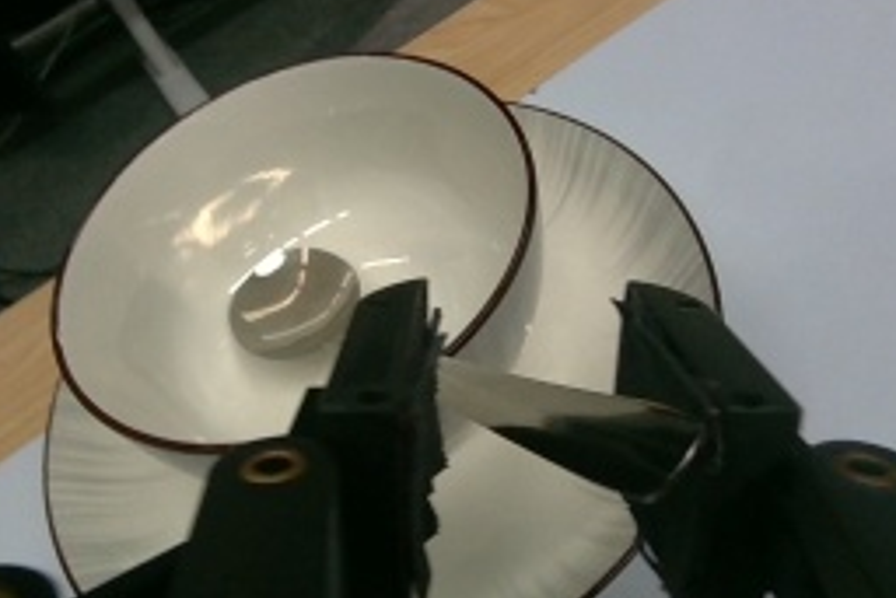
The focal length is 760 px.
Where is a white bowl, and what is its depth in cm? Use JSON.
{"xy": [355, 159], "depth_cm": 21.0}
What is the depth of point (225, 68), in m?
1.560
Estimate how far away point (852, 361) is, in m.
0.195
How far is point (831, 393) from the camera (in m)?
0.192
